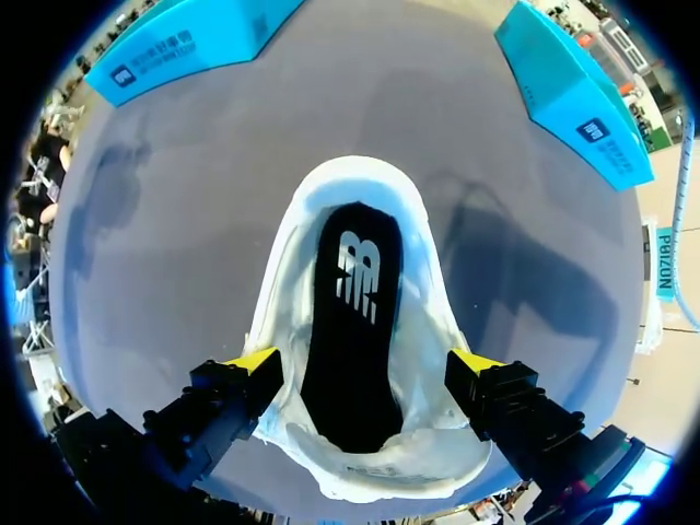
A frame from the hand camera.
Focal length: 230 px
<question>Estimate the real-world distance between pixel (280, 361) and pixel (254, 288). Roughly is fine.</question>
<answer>That's roughly 102 millimetres.</answer>
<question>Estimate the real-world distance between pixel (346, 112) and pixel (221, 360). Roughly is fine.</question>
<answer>That's roughly 275 millimetres.</answer>
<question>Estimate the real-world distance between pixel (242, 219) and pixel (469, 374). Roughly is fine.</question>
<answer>That's roughly 204 millimetres.</answer>
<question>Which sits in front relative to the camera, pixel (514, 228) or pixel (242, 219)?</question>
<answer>Pixel (242, 219) sits closer.</answer>
